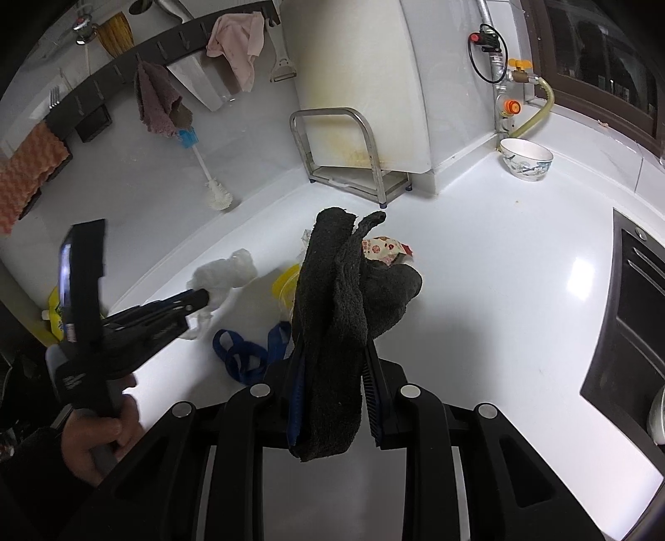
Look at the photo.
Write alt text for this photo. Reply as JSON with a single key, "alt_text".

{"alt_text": "A black gripper holds a dark grey cloth above a white kitchen counter, with utensils and cloths hanging on the wall behind."}

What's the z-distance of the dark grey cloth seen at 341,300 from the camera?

Approximately 11.1 cm.

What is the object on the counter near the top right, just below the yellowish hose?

It is a white bowl with a blue pattern.

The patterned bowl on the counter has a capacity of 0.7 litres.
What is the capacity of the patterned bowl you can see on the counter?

0.7 litres

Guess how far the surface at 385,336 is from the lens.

Approximately 25.1 cm.

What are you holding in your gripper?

A dark grey cloth.

